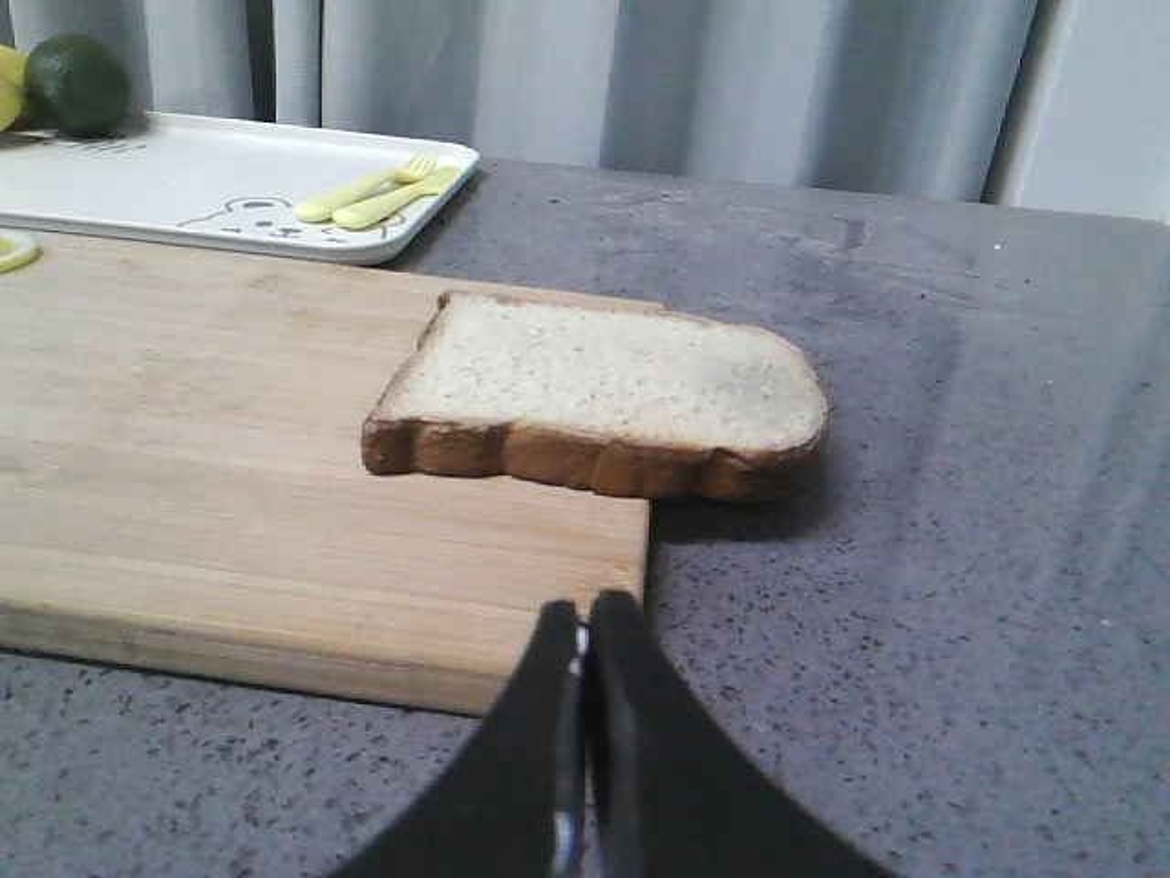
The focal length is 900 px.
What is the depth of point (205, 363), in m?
0.318
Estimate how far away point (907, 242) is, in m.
0.589
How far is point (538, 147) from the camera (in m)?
0.748
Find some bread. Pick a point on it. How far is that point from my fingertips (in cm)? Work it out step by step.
Where the fingertips would meet: pixel (602, 664), depth ≈ 11.7 cm
Bread: pixel (604, 392), depth ≈ 28.6 cm
Forward = object depth - fingertip depth = 28.6 - 11.7 = 16.9 cm
Right of the fingertips ≈ 0.5 cm
Down from the fingertips ≈ -4.0 cm
Total distance = sqrt(forward^2 + right^2 + down^2) = sqrt(16.9^2 + 0.5^2 + (-4.0)^2) = 17.4 cm
